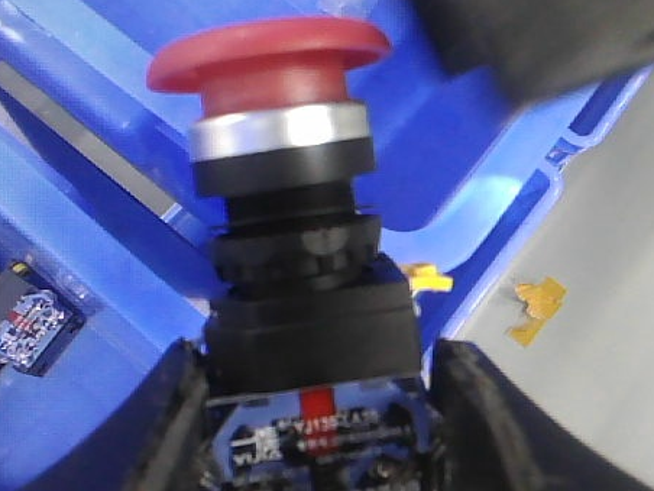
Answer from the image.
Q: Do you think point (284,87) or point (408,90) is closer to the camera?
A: point (284,87)
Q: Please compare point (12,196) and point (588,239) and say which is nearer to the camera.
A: point (12,196)
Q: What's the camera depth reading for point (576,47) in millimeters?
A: approximately 94 mm
